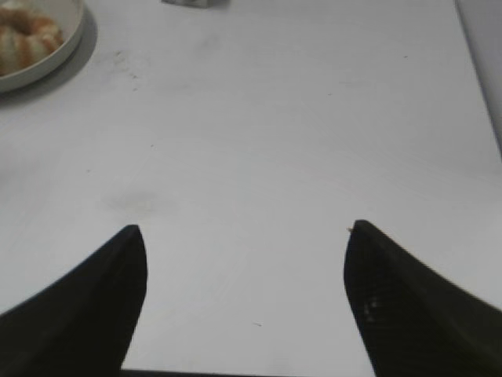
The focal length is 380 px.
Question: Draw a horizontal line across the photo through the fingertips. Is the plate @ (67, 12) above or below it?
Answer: above

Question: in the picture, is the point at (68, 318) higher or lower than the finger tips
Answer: lower

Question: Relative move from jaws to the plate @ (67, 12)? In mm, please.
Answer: left: 195, up: 59, forward: 374

